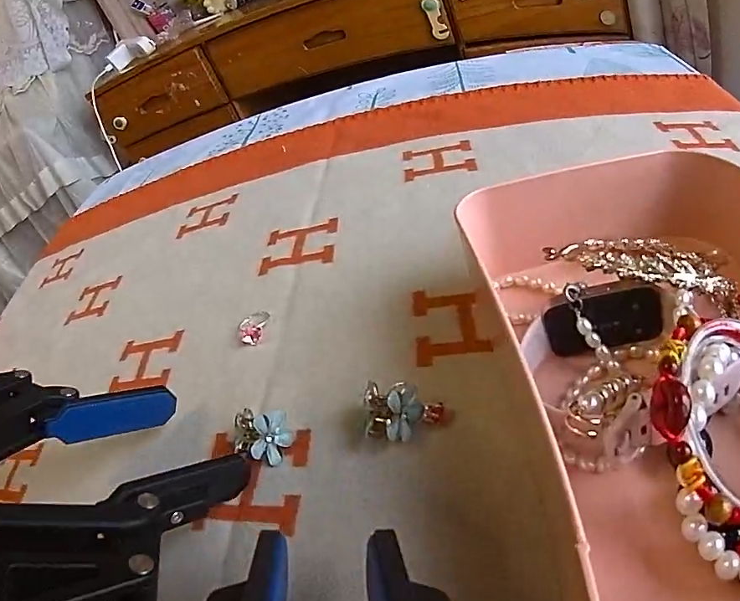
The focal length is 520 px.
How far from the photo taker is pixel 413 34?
901 millimetres

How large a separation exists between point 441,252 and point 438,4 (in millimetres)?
815

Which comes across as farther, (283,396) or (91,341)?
(91,341)

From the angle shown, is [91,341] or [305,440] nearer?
[305,440]

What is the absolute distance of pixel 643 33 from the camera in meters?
0.78

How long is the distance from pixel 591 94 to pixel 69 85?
128.9 cm

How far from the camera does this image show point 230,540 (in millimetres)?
166

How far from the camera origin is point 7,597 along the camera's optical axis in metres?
0.08

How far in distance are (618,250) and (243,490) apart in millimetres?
182

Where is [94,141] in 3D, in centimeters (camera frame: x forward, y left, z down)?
(118.2, 70.7, -45.9)

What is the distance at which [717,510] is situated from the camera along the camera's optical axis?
0.10m

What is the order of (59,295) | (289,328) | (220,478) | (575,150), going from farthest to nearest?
(59,295) → (575,150) → (289,328) → (220,478)

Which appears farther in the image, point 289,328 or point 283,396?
point 289,328

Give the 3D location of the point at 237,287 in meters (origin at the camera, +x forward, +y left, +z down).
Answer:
(0.283, 0.074, -0.009)

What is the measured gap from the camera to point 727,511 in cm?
9.7

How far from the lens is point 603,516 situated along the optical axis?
0.13 m

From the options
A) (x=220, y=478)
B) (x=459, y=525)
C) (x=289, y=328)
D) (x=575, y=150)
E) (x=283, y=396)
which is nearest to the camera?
(x=459, y=525)

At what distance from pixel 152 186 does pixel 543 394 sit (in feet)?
1.45

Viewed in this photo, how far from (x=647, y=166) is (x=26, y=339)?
0.43 metres

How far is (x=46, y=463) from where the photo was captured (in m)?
0.23

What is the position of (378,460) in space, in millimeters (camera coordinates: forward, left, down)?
(174, -3, 56)

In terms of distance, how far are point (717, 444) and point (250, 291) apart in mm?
233

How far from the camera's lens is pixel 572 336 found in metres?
0.17
